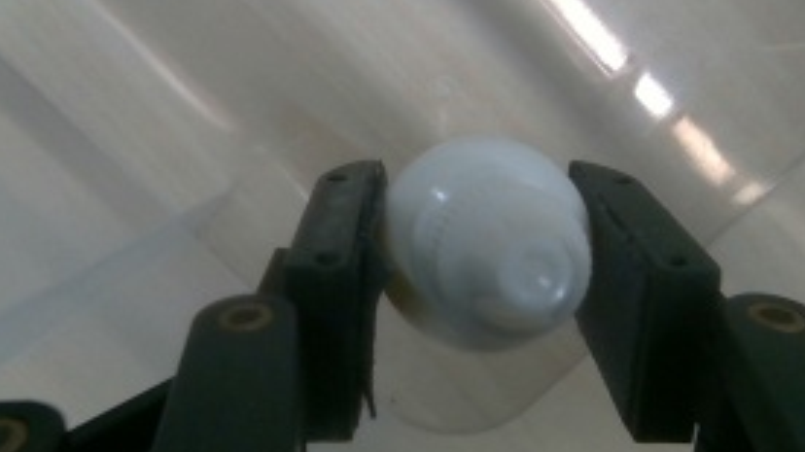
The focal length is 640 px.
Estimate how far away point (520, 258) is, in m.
0.08
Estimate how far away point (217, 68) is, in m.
0.15
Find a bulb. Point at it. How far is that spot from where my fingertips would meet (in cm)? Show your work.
Where the fingertips would meet: at (463, 205), depth ≈ 11.2 cm
Bulb: at (488, 243), depth ≈ 8.0 cm
Ahead = object depth − fingertip depth = 8.0 − 11.2 = -3.2 cm
Right of the fingertips ≈ 0.1 cm
Down from the fingertips ≈ 0.3 cm
Straight-line distance = √(ahead² + right² + down²) = √((-3.2)² + 0.1² + 0.3²) = 3.2 cm
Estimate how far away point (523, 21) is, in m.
0.15
